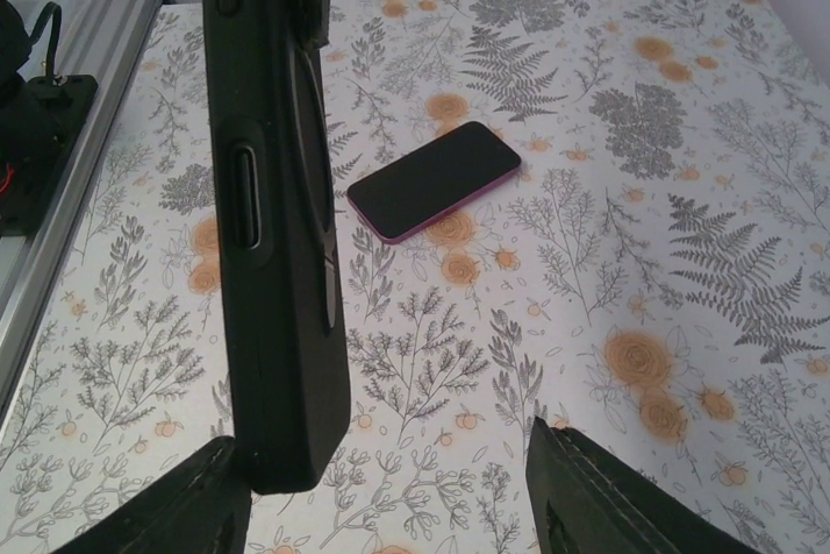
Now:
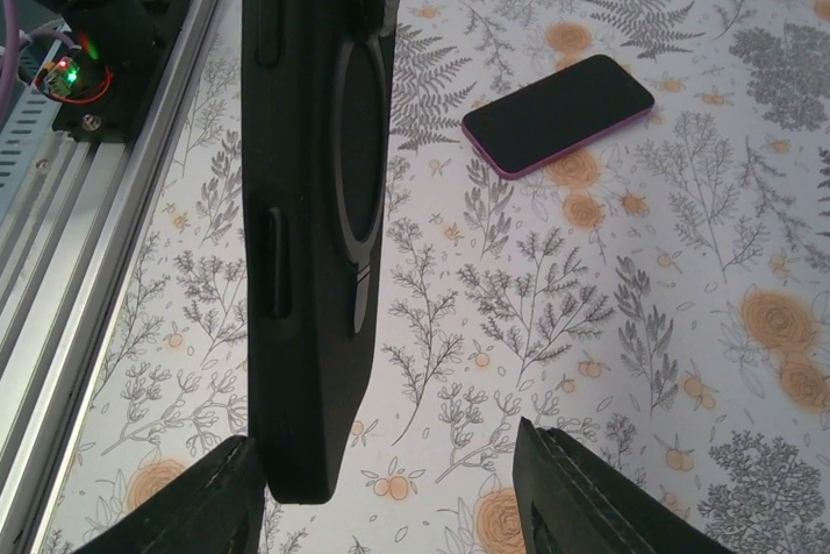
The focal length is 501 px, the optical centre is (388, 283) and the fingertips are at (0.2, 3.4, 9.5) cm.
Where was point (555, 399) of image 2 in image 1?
[433, 454]
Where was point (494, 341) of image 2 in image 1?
[376, 402]
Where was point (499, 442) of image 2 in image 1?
[380, 501]
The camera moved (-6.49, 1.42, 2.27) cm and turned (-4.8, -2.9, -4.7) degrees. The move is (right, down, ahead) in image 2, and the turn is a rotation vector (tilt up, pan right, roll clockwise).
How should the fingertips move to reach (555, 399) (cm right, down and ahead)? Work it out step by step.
Same point in image 1: (433, 454)
Lens distortion: small
With the camera's turn undone = (433, 454) rotated by (4.8, 2.9, 4.7) degrees = (445, 413)
Disparity in x = 445 - 555 = -110 px
Pixels from centre = 445 - 388 = 57 px
Depth = (focal length * move right - pixels from centre * move ahead) / disparity = (501 * (-6.49) - 57 * 2.27) / (-110) = (-3251.49 - 129.39) / (-110) = -3380.88 / (-110) = 30.7 cm
Right of the camera = (x - centre x) * depth / focal length = (555 - 388) * 30.7 / 501 = 10.2 cm
Down from the camera = (y - centre y) * depth / focal length = (399 - 283) * 30.7 / 501 = 7.1 cm
From the fingertips = (right, down, depth) - fingertips = (10.2, 7.1, 30.7) - (0.2, 3.4, 9.5) = (10.0, 3.7, 21.2) cm
Is that point where the fingertips would close? no
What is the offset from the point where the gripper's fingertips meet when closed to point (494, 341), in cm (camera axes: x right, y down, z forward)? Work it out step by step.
Same point in image 1: (376, 402)
Lens distortion: small
With the camera's turn undone = (376, 402) rotated by (4.8, 2.9, 4.7) degrees = (393, 358)
Disparity in x = 393 - 494 = -101 px
Pixels from centre = 393 - 388 = 5 px
Depth = (focal length * move right - pixels from centre * move ahead) / disparity = (501 * (-6.49) - 5 * 2.27) / (-101) = (-3251.49 - 11.35) / (-101) = -3262.84 / (-101) = 32.3 cm
Right of the camera = (x - centre x) * depth / focal length = (494 - 388) * 32.3 / 501 = 6.8 cm
Down from the camera = (y - centre y) * depth / focal length = (341 - 283) * 32.3 / 501 = 3.7 cm
From the fingertips = (right, down, depth) - fingertips = (6.8, 3.7, 32.3) - (0.2, 3.4, 9.5) = (6.6, 0.3, 22.8) cm
Is that point where the fingertips would close? no
